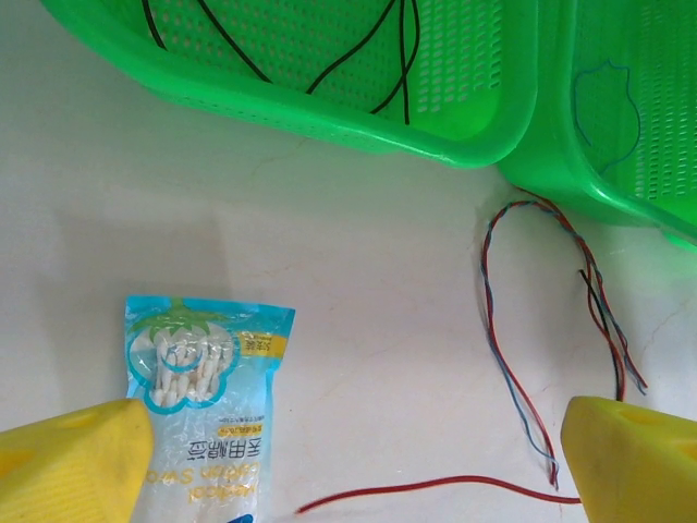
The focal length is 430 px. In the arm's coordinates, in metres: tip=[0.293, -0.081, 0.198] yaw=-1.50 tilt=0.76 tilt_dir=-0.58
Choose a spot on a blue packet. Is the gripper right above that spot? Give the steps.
Blue packet: pixel (204, 359)
Going straight down, the gripper lands at: (207, 359)
Error right in the image ≈ -0.002 m
Error up in the image ≈ 0.000 m
Image right, in the arm's axes = (cos(yaw), sin(yaw)) = (cos(-1.50), sin(-1.50)) = (0.071, -0.997)
Image up, in the arm's axes = (-sin(yaw), cos(yaw)) = (0.997, 0.071)
Move = error right * image right + error up * image up = -0.002 * (0.071, -0.997) + 0.000 * (0.997, 0.071) = (0.000, 0.002) m
Target = tip + move = (0.293, -0.081) + (0.000, 0.002) = (0.293, -0.079) m
Distance to move = sqrt(0.000^2 + 0.002^2) = 0.002 m
Lined up (within 0.02 m)? 0.002 < 0.02, so yes
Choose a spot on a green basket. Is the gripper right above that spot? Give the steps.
Green basket: pixel (473, 75)
Going straight down, the gripper lands at: (207, 359)
Error right in the image ≈ 0.155 m
Error up in the image ≈ 0.183 m
Image right, in the arm's axes = (cos(yaw), sin(yaw)) = (cos(-1.50), sin(-1.50)) = (0.071, -0.997)
Image up, in the arm's axes = (-sin(yaw), cos(yaw)) = (0.997, 0.071)
Move = error right * image right + error up * image up = 0.155 * (0.071, -0.997) + 0.183 * (0.997, 0.071) = (0.193, -0.142) m
Target = tip + move = (0.293, -0.081) + (0.193, -0.142) = (0.486, -0.223) m
Distance to move = sqrt(0.193^2 + (-0.142)^2) = 0.240 m
Lined up (within 0.02 m)? 0.240 >= 0.02, so no
